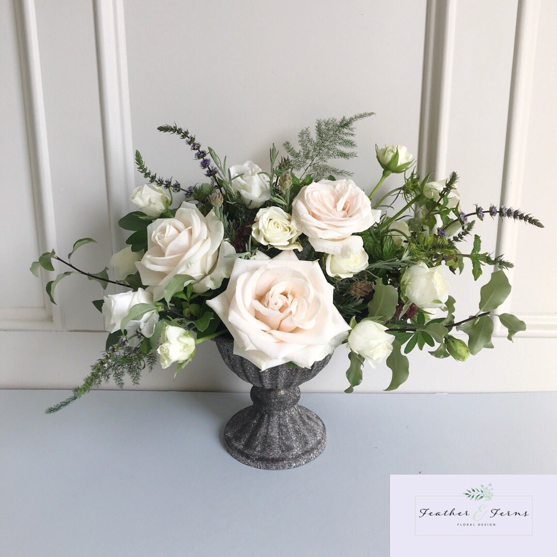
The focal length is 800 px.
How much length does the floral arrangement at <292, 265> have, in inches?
That's around 16.3in.
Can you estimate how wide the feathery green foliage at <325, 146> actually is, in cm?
Best guess: 5.6cm.
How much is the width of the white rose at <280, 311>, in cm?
roughly 9.6cm
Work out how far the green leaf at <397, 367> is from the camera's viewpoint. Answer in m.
The green leaf at <397, 367> sits about 0.669m away.
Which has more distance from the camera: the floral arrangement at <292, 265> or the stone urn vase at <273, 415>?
I'd go with the stone urn vase.
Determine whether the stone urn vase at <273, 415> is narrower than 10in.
Yes
